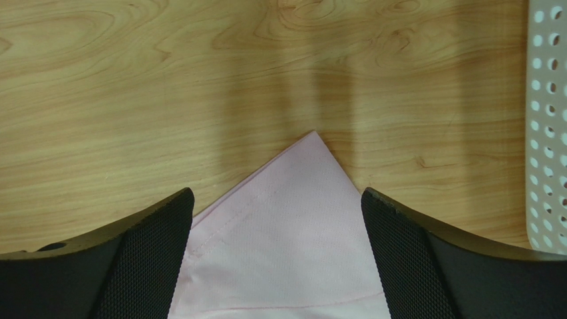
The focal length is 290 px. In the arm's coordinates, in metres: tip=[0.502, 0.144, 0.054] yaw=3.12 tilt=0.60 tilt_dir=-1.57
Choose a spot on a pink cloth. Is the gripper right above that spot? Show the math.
Pink cloth: at (278, 264)
Where the gripper would land: (280, 169)
Offset right in the picture: about -0.001 m
Offset up in the picture: about -0.073 m
Picture right, in the arm's axes = (cos(yaw), sin(yaw)) = (cos(3.12), sin(3.12)) = (-1.000, 0.022)
Picture up, in the arm's axes = (-sin(yaw), cos(yaw)) = (-0.022, -1.000)
Move = offset right * picture right + offset up * picture up = -0.001 * (-1.000, 0.022) + (-0.073) * (-0.022, -1.000) = (0.003, 0.073) m
Target = tip + move = (0.502, 0.144) + (0.003, 0.073) = (0.505, 0.217) m
Distance to move = sqrt(0.003^2 + 0.073^2) = 0.073 m
Lined up (within 0.02 m)? 0.073 >= 0.02, so no
